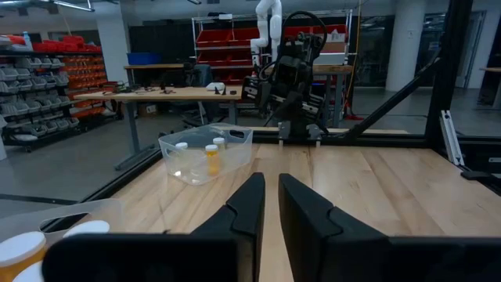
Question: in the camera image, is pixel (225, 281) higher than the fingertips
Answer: no

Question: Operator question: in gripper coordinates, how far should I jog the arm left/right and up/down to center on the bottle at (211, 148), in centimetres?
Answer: left: 9.9 cm, down: 14.2 cm

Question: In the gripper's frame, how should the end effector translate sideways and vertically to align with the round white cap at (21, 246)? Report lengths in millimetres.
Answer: left: 245 mm, down: 130 mm

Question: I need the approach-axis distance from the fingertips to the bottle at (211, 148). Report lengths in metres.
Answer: 0.415 m

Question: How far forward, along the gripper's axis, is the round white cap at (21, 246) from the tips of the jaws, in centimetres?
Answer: 10.7 cm

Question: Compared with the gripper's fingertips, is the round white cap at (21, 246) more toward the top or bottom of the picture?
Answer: bottom

